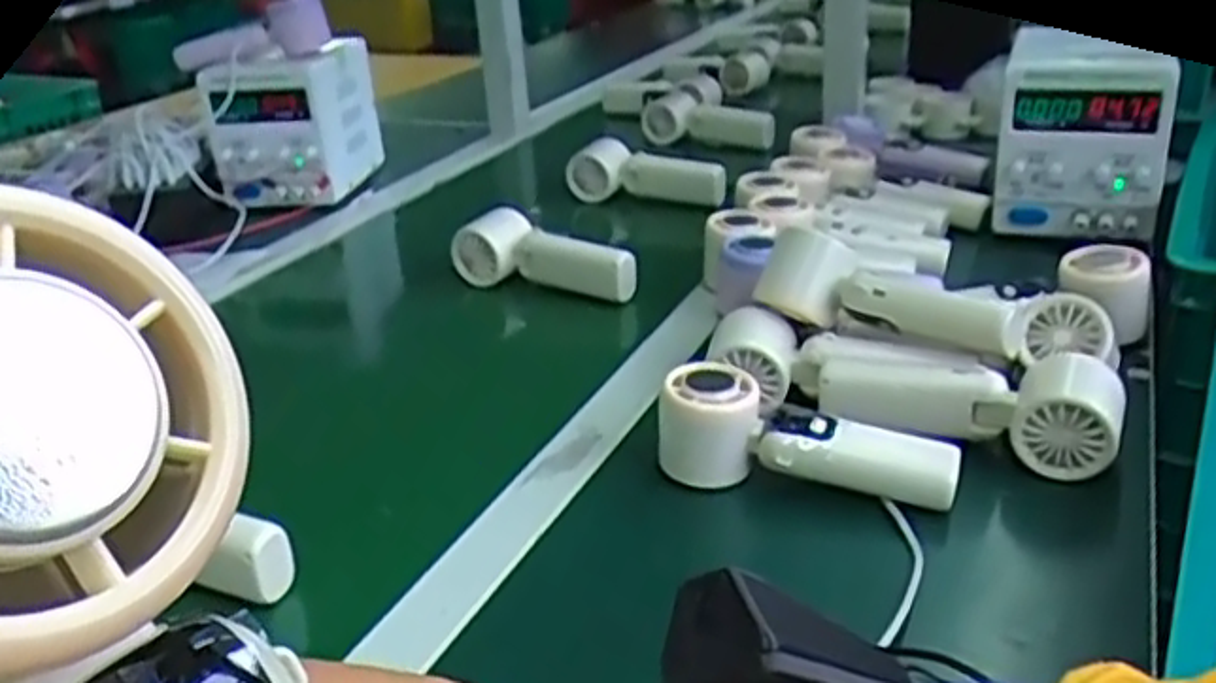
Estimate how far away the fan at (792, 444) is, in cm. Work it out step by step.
Edges: (658, 423), (960, 450)
Physical size: about 17.1 cm
Size in pixels = sqrt((960 - 658)^2 + (450 - 423)^2) = 303 px
Focal length: about 1060 px
Distance = focal length * physical size / size in pixels = 1060 * 17.1 / 303 = 59.8 cm
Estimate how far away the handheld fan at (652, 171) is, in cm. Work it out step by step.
Edges: (565, 168), (726, 174)
Physical size: about 17.9 cm
Size in pixels = sqrt((726 - 565)^2 + (174 - 168)^2) = 161 px
Distance = focal length * physical size / size in pixels = 1060 * 17.9 / 161 = 117.9 cm
